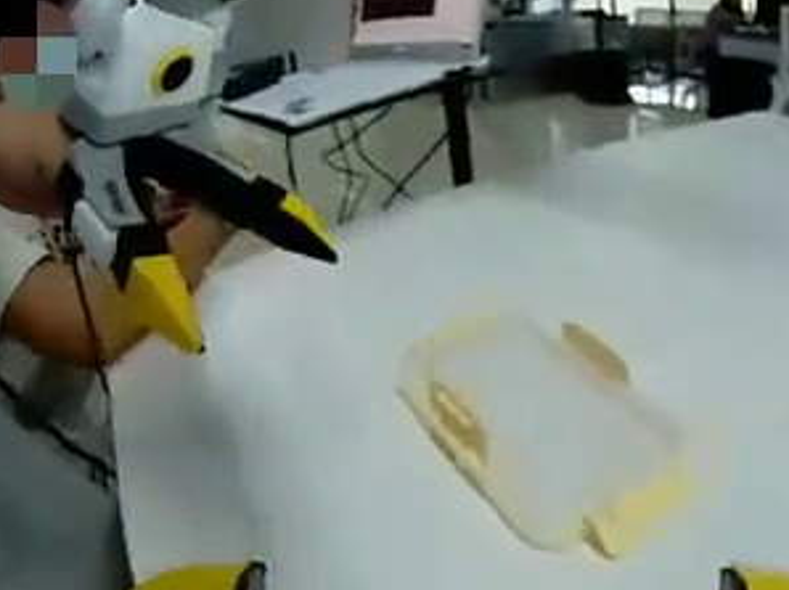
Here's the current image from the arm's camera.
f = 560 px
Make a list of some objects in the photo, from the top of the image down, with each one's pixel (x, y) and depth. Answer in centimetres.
1. white desk: [747, 46], 365.6 cm
2. white desk: [300, 101], 60.3 cm
3. clear plastic container: [557, 437], 30.8 cm

